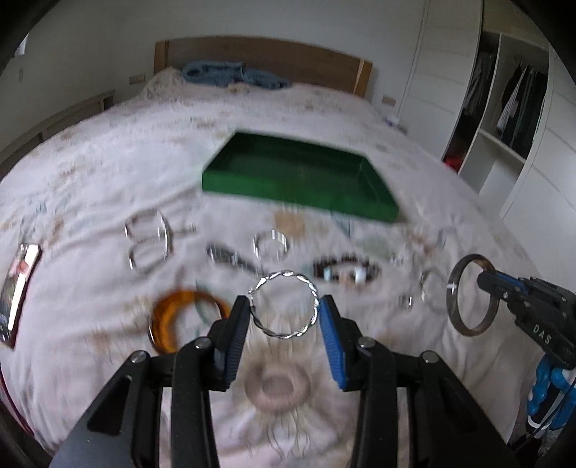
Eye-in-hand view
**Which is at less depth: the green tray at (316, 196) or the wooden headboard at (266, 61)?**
green tray

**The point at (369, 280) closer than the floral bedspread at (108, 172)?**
Yes

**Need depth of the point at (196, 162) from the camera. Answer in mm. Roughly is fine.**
365

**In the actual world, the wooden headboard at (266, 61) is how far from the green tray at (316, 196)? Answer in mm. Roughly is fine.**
1707

